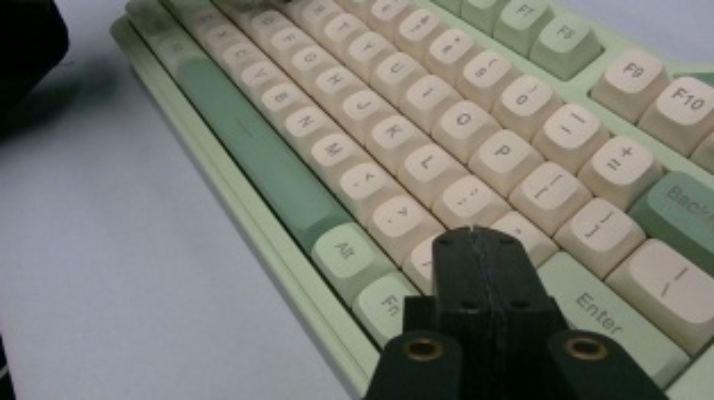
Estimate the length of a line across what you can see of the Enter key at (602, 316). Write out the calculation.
Physical span ≈ 4.0 cm
Edges: (541, 264), (673, 376)
Apparent span = √((673 - 541)² + (376 - 264)²) = 173 px
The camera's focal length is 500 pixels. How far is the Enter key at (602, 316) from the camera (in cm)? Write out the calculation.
Distance from the camera = focal length · physical span / apparent span = 500 · 4.0 / 173 = 11.6 cm
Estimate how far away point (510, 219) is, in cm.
13.9
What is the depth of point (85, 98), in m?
0.256
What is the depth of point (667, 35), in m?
0.209
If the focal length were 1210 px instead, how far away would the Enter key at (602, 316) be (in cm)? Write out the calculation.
Distance from the camera = focal length · physical span / apparent span = 1210 · 4.0 / 173 = 28.0 cm
